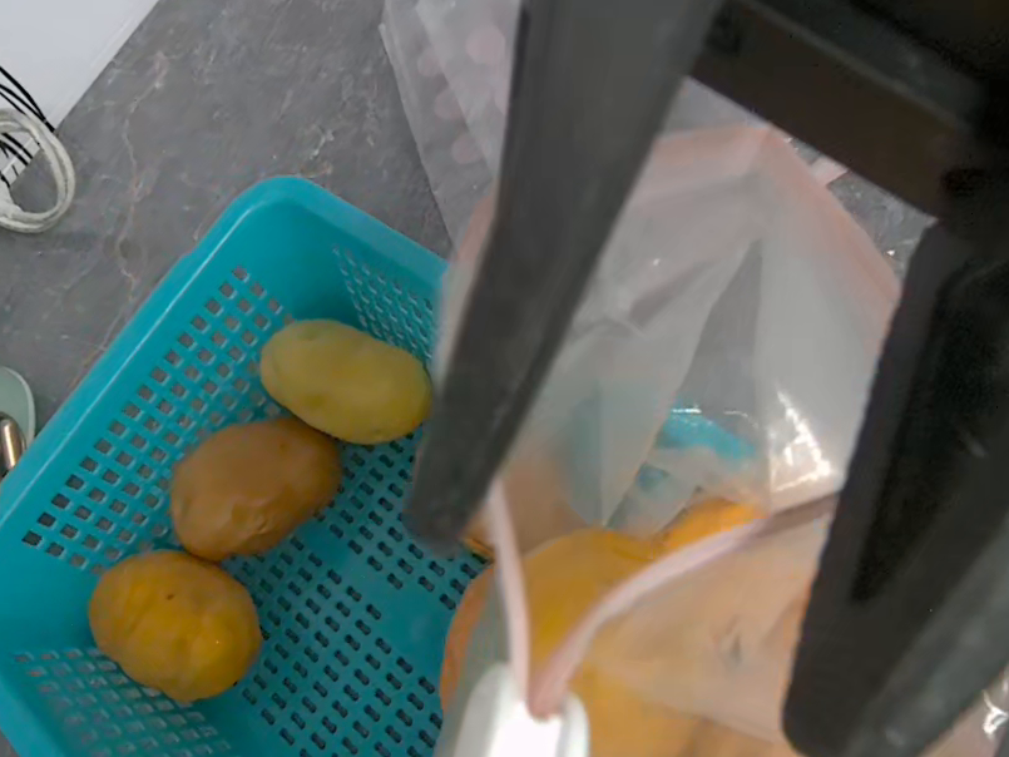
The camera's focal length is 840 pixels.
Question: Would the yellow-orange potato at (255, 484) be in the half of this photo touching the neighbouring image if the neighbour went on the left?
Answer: yes

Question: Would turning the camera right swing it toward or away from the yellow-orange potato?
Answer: away from

